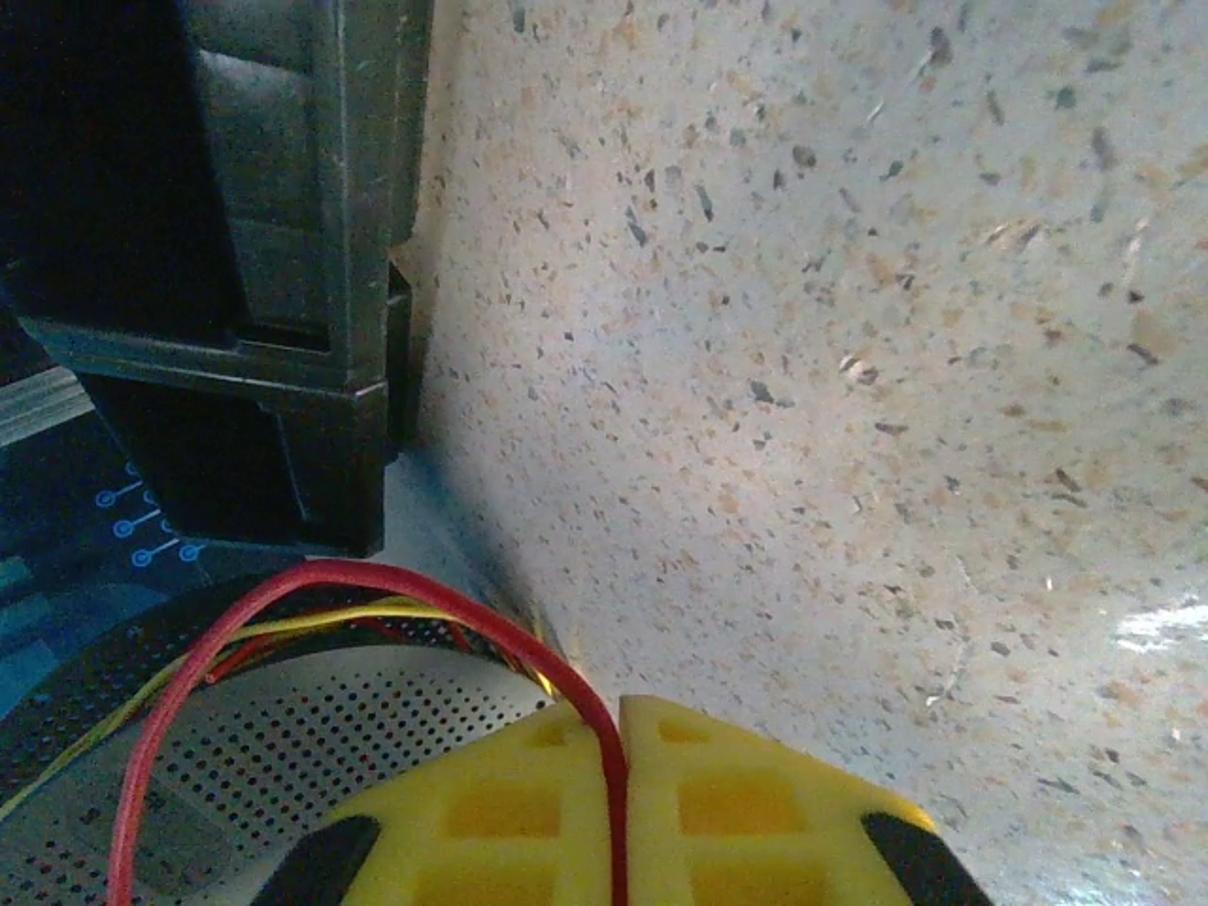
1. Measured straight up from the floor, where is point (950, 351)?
0.0cm.
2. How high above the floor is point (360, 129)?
2.9cm.
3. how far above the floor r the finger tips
4.5cm.
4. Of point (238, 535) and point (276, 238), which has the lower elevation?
Point (276, 238).
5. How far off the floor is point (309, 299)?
3.7cm.
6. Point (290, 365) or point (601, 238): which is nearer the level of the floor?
Point (601, 238).
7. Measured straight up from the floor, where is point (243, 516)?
5.9cm.
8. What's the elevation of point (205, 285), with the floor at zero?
4.9cm.
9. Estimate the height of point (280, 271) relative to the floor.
4.0cm.
